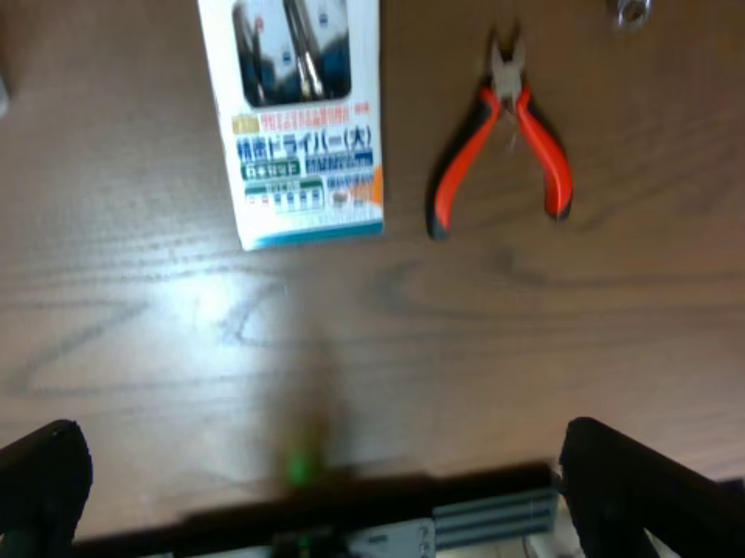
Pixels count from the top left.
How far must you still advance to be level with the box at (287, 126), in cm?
roughly 16.9 centimetres
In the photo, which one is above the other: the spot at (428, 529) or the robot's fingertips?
the robot's fingertips
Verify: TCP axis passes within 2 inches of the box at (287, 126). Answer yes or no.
yes
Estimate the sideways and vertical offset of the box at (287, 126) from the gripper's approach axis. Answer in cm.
left by 1.4 centimetres, up by 3.8 centimetres
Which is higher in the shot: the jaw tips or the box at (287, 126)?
the box at (287, 126)
